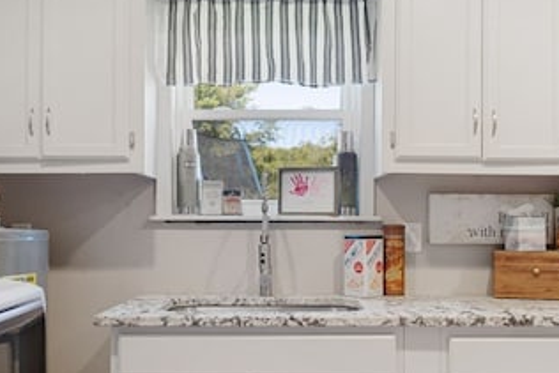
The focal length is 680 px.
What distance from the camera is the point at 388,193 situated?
2632 millimetres

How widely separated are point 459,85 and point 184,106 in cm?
111

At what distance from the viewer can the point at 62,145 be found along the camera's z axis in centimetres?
241

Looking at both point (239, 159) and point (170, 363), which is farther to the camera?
point (239, 159)

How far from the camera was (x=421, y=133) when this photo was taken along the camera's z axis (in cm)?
233

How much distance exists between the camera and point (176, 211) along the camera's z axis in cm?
272

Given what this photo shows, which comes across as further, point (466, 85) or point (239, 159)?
point (239, 159)

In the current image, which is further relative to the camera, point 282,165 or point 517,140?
point 282,165

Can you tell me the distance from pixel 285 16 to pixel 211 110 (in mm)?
480

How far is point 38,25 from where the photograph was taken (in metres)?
2.42

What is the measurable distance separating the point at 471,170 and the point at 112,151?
1241 mm

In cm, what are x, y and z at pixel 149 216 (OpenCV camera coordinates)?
(-50, 12, 268)

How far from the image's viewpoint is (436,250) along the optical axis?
8.53 ft

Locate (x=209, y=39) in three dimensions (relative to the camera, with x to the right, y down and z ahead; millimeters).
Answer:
(-262, -559, 2673)

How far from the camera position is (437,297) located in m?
2.47

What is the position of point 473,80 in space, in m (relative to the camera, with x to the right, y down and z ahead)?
(0.66, -0.36, 2.31)

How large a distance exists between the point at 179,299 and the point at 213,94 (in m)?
0.85

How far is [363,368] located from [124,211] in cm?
119

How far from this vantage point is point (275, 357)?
6.49 ft

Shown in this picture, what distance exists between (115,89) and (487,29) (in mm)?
1289

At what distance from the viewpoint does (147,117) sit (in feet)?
8.17
